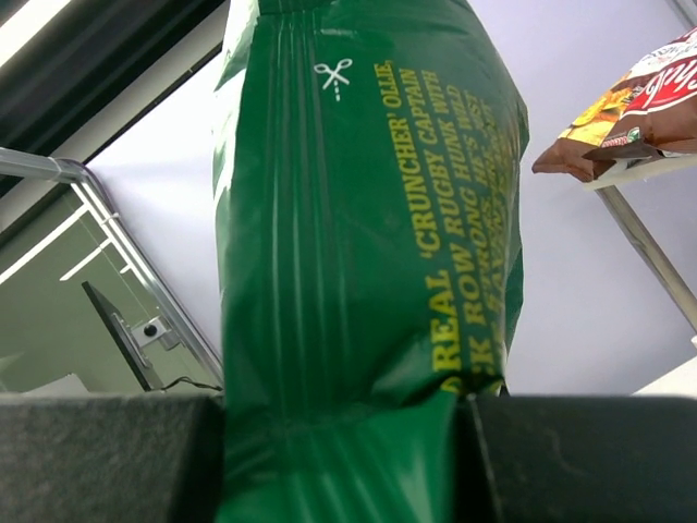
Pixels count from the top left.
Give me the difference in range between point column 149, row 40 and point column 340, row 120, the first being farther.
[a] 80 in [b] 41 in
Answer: a
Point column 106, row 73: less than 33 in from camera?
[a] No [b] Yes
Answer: a
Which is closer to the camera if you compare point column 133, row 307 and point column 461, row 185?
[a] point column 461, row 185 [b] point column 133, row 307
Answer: a
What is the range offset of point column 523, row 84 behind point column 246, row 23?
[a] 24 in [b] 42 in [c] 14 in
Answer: a
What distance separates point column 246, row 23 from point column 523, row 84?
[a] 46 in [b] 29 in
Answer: b
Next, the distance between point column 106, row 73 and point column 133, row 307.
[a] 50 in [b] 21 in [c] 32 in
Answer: a
